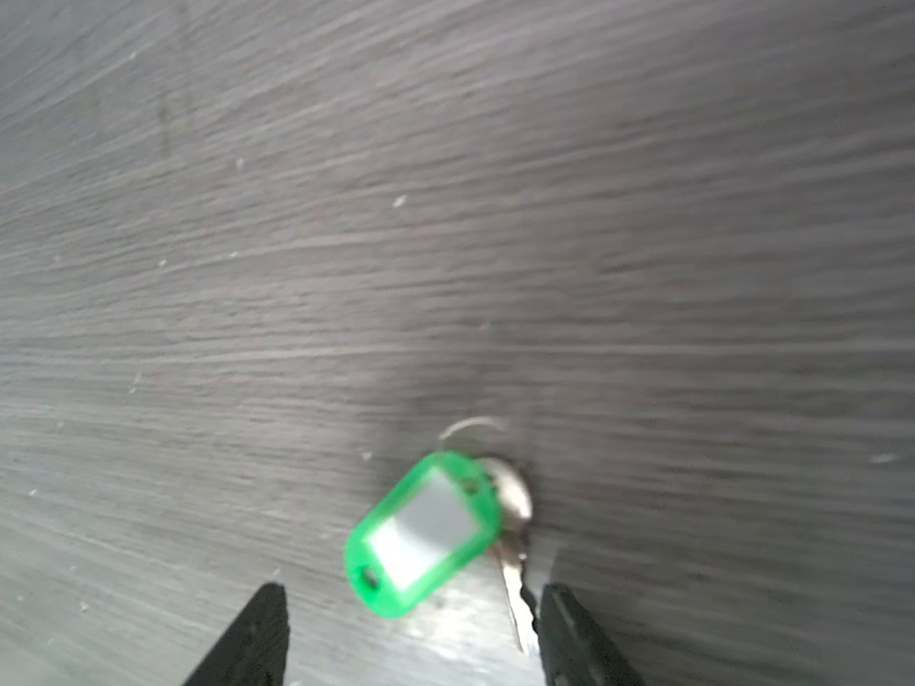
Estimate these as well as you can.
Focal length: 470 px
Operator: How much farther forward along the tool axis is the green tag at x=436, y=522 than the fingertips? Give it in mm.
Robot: approximately 11 millimeters
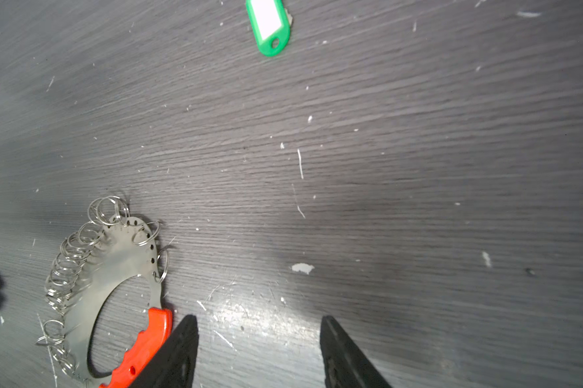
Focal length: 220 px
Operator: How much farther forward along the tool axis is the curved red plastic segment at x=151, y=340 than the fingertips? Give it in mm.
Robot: approximately 45 millimeters
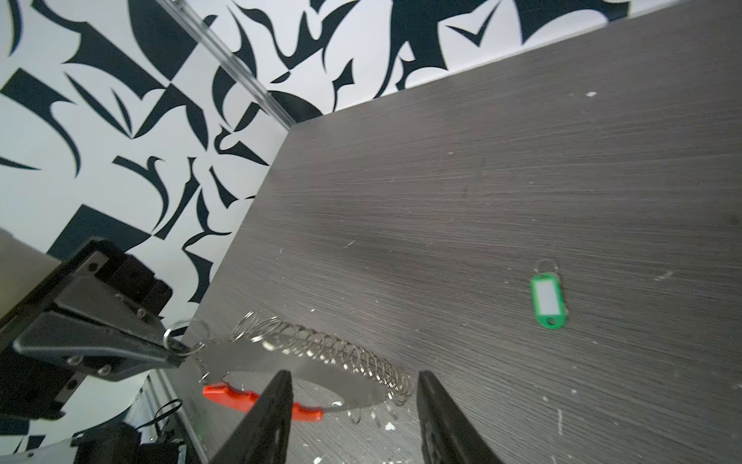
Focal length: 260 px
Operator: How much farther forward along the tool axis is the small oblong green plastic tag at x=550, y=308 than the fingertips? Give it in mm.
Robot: approximately 120 millimeters
